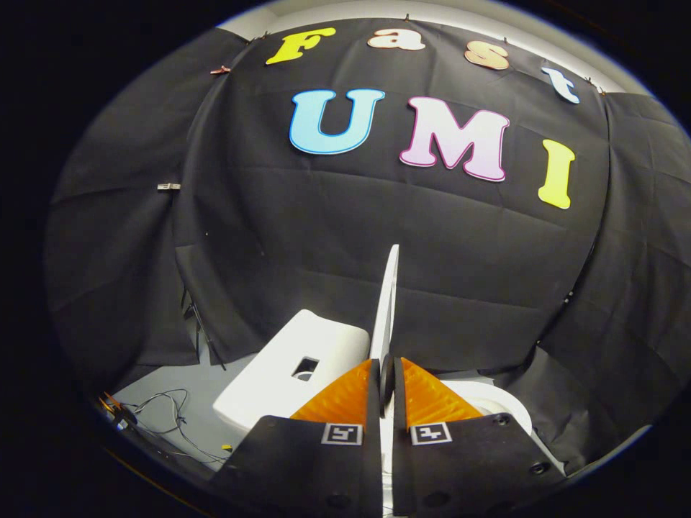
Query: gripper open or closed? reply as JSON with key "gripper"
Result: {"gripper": "closed"}
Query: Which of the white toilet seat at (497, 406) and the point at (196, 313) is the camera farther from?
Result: point at (196, 313)
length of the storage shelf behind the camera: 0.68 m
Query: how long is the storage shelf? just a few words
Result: 0.68 m long
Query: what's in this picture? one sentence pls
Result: A fisheye wrist view of a two-finger gripper in front of some smooth white objects, with black cloth and colorful letters hanging behind.
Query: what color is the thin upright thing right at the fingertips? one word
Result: White
